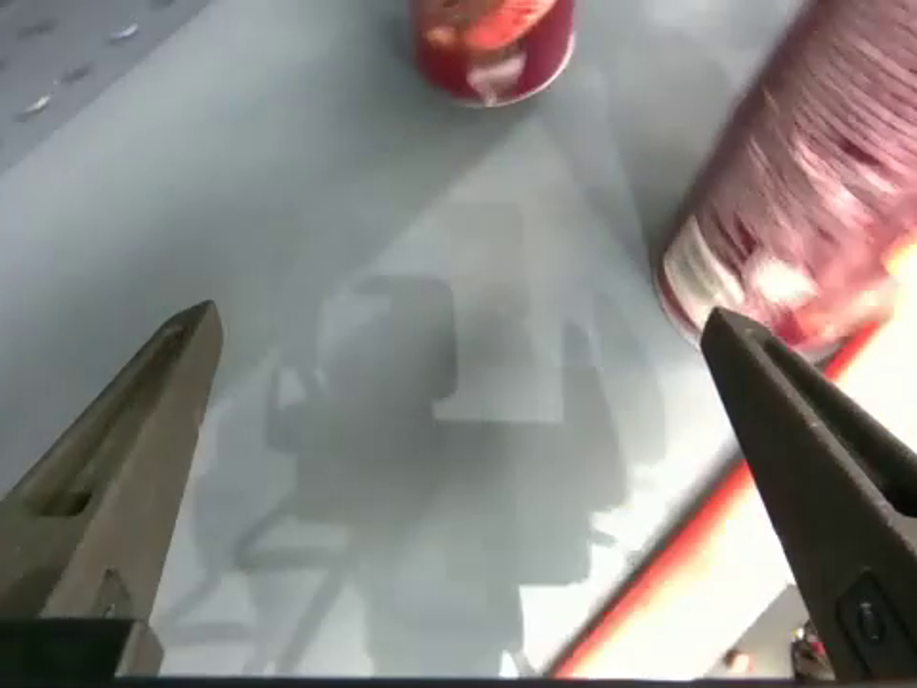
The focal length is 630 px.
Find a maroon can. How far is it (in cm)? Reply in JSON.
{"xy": [493, 44], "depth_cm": 22.7}
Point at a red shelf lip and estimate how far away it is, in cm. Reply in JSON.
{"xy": [732, 488], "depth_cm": 19.9}
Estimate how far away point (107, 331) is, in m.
0.246
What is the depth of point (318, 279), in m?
0.241
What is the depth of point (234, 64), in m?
0.282
